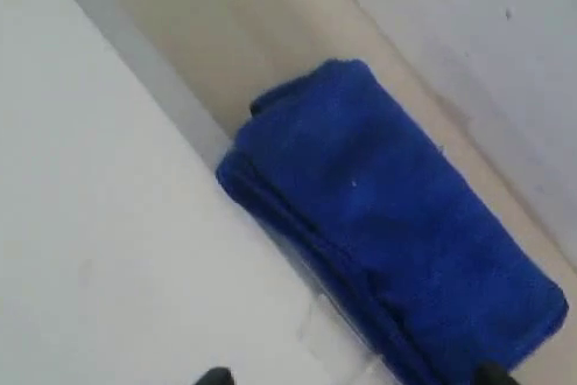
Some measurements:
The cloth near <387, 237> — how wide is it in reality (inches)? 2.8 in
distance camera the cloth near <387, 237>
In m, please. 0.215 m
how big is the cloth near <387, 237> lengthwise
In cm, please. 14.3 cm
